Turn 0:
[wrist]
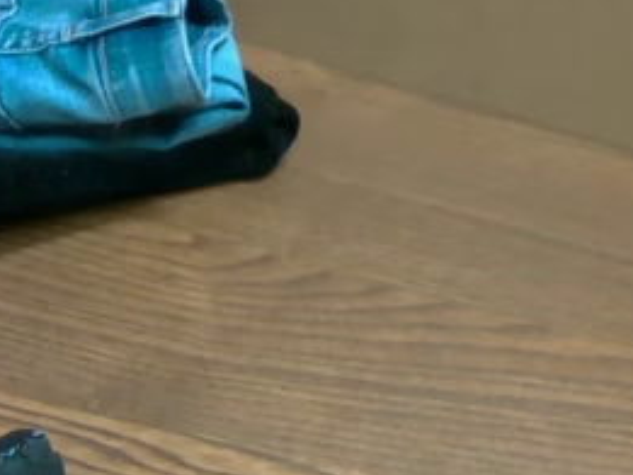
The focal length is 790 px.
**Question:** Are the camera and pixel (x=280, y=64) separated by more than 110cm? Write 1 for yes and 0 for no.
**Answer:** 0

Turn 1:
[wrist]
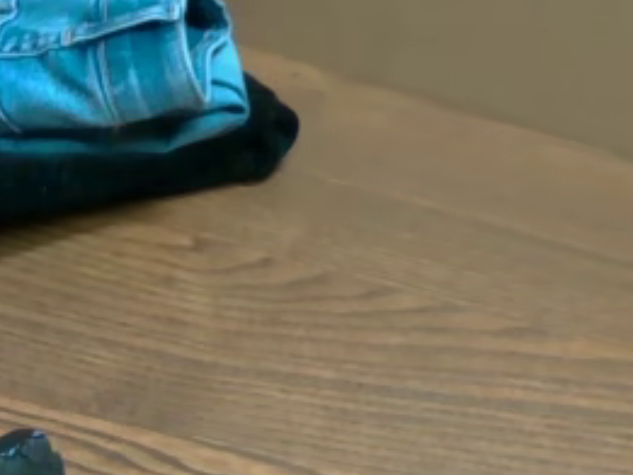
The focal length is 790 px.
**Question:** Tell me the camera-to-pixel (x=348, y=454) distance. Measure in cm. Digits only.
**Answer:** 31

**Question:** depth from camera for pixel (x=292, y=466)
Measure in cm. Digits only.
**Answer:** 30

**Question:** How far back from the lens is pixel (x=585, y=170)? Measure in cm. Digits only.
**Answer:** 57

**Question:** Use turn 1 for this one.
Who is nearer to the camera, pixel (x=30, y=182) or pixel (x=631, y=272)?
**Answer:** pixel (x=30, y=182)

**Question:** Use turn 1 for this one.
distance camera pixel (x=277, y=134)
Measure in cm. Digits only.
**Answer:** 45

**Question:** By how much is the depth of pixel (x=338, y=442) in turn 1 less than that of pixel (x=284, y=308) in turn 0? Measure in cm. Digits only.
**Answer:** 6

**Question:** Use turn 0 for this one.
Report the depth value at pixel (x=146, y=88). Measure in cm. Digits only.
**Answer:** 35

